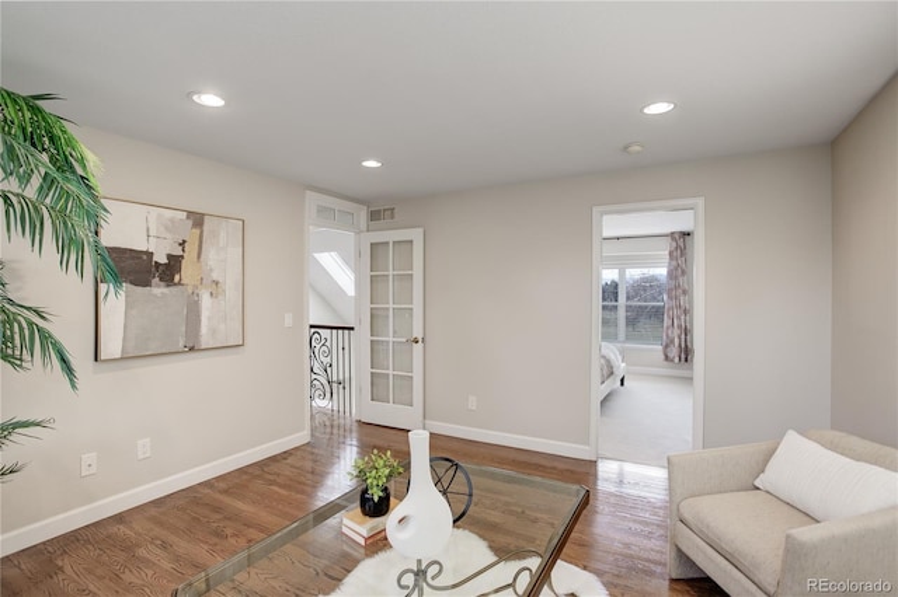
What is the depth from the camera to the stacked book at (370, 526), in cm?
179.9
